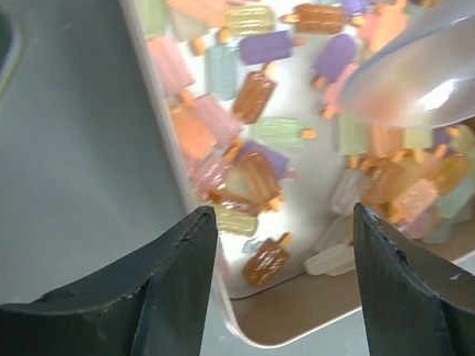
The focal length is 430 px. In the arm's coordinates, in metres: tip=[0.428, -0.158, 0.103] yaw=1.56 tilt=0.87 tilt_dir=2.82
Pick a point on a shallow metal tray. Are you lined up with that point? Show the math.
Shallow metal tray: at (300, 302)
Spot straight below the gripper: (231, 190)
Offset right in the image ~ 0.031 m
Offset up in the image ~ -0.058 m
Image right, in the arm's axes = (cos(yaw), sin(yaw)) = (cos(1.56), sin(1.56)) = (0.011, 1.000)
Image up, in the arm's axes = (-sin(yaw), cos(yaw)) = (-1.000, 0.011)
Move = offset right * image right + offset up * image up = 0.031 * (0.011, 1.000) + (-0.058) * (-1.000, 0.011) = (0.058, 0.030) m
Target = tip + move = (0.428, -0.158) + (0.058, 0.030) = (0.486, -0.128) m
Length of the move = sqrt(0.058**2 + 0.030**2) = 0.065 m
Lined up (within 0.02 m)? 0.065 >= 0.02, so no
